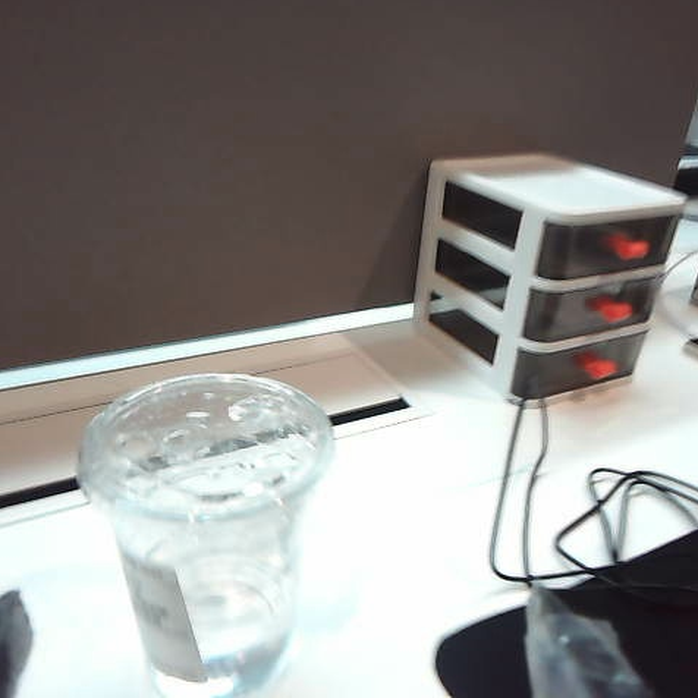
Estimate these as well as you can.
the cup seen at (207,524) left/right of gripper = left
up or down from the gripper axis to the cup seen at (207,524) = down
